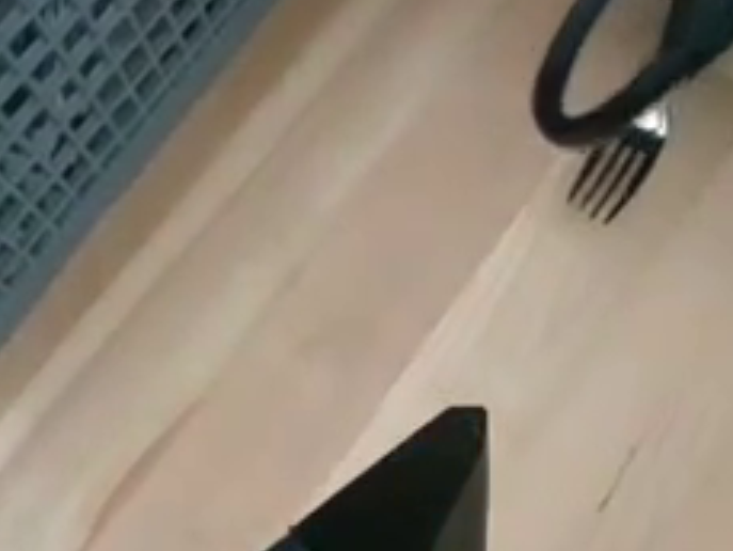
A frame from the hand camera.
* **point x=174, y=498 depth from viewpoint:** 32 cm
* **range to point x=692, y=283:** 33 cm
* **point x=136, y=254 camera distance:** 35 cm
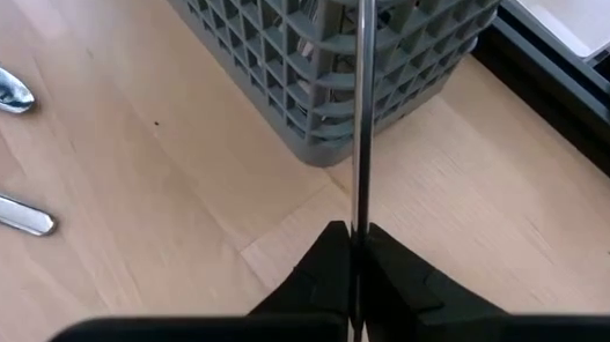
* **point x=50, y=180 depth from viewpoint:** 15 cm
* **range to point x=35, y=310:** 13 cm
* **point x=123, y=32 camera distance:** 18 cm
